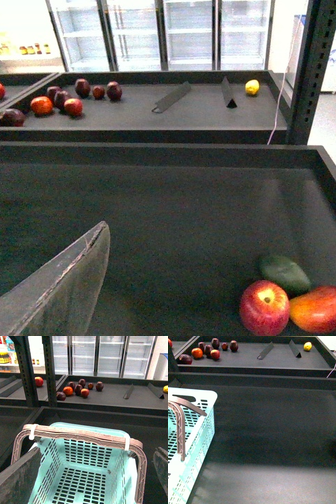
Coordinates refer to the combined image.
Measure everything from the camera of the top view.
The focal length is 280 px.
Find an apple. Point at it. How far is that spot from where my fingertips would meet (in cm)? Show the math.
Where the fingertips would meet: pixel (222, 234), depth ≈ 10.0 cm
Apple: pixel (263, 308), depth ≈ 42.4 cm
Forward = object depth - fingertip depth = 42.4 - 10.0 = 32.4 cm
Right of the fingertips ≈ 8.9 cm
Down from the fingertips ≈ 18.8 cm
Distance = sqrt(forward^2 + right^2 + down^2) = sqrt(32.4^2 + 8.9^2 + 18.8^2) = 38.5 cm
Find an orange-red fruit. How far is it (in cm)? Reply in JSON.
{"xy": [325, 308], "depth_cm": 43.5}
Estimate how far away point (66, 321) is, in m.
0.074
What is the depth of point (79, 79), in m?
1.419
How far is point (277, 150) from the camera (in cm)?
82.4
